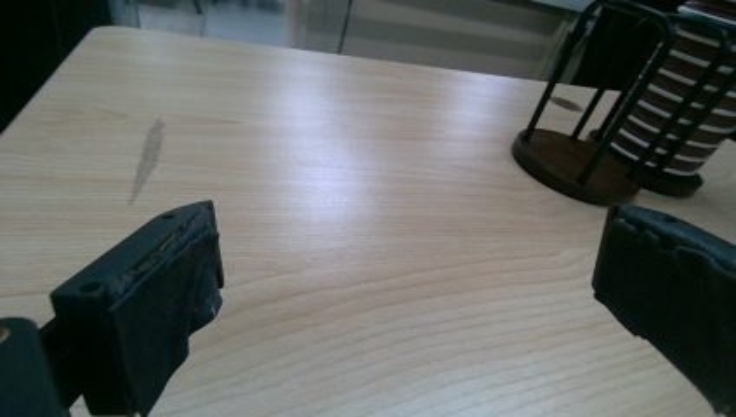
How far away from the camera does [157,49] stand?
0.347 meters

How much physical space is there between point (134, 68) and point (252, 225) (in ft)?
0.694

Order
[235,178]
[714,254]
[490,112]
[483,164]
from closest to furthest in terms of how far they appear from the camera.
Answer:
[714,254] → [235,178] → [483,164] → [490,112]

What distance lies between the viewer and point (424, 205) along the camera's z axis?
0.787 feet

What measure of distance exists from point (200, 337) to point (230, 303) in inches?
0.71

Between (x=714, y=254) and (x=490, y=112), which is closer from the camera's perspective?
(x=714, y=254)

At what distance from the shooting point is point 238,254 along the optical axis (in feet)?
0.576

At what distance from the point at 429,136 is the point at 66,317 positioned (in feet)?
0.976

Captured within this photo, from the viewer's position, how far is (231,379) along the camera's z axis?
0.131 meters

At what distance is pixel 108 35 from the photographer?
0.346 m

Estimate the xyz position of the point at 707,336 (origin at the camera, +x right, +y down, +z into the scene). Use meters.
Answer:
(0.060, 0.023, 0.066)

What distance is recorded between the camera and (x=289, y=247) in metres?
0.186

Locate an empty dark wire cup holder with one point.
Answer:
(582, 148)

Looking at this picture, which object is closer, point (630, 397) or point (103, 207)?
point (630, 397)

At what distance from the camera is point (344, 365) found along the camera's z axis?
0.471 feet

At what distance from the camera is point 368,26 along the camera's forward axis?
1443 mm

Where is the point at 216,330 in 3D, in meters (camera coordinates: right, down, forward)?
(-0.058, 0.047, 0.144)

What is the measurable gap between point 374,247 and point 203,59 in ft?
0.882
